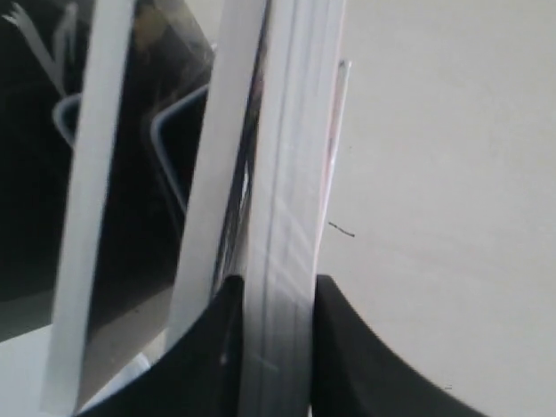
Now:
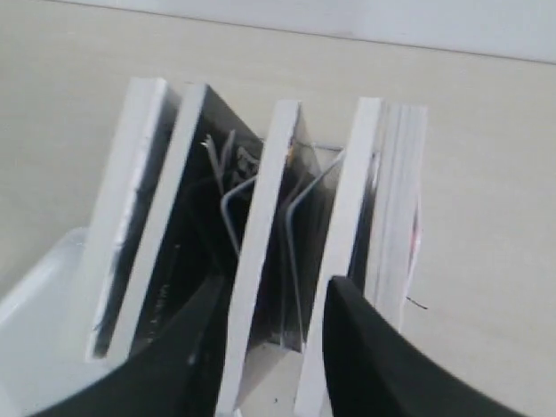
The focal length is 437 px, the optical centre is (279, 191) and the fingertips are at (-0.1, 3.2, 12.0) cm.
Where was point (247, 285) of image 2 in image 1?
[81, 233]
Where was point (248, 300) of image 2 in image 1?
[84, 251]
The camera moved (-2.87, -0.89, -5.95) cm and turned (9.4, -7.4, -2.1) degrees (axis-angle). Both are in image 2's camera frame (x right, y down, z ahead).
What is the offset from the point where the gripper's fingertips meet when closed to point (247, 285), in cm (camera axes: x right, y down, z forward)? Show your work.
Same point in image 1: (81, 233)
Lens distortion: small
With the camera's turn undone = (81, 233) rotated by (-9.4, 7.4, 2.1) degrees = (139, 297)
Parallax in x = 139 - 247 = -108 px
Pixels from centre = 139 - 279 = -140 px
Depth = (focal length * move right - pixels from centre * move ahead) / parallax = (437 * (-2.87) - (-140) * (-5.95)) / (-108) = (-1254.19 - 833) / (-108) = -2087.19 / (-108) = 19.3 cm
Right of the camera = (x - centre x) * depth / focal length = (247 - 279) * 19.3 / 437 = -1.4 cm
Down from the camera = (y - centre y) * depth / focal length = (285 - 191) * 19.3 / 437 = 4.2 cm
Offset = (right, down, depth) - fingertips = (-1.4, 4.2, 19.3) - (-0.1, 3.2, 12.0) = (-1.3, 1.0, 7.3) cm
Is that point where the fingertips would close? no
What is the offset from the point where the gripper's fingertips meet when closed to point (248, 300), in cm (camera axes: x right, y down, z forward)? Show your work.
Same point in image 1: (84, 251)
Lens distortion: small
With the camera's turn undone = (84, 251) rotated by (-9.4, 7.4, 2.1) degrees = (140, 315)
Parallax in x = 140 - 248 = -108 px
Pixels from centre = 140 - 279 = -139 px
Depth = (focal length * move right - pixels from centre * move ahead) / parallax = (437 * (-2.87) - (-139) * (-5.95)) / (-108) = (-1254.19 - 827.05) / (-108) = -2081.24 / (-108) = 19.3 cm
Right of the camera = (x - centre x) * depth / focal length = (248 - 279) * 19.3 / 437 = -1.4 cm
Down from the camera = (y - centre y) * depth / focal length = (300 - 191) * 19.3 / 437 = 4.8 cm
Offset = (right, down, depth) - fingertips = (-1.4, 4.8, 19.3) - (-0.1, 3.2, 12.0) = (-1.3, 1.6, 7.3) cm
Is that point where the fingertips would close? no
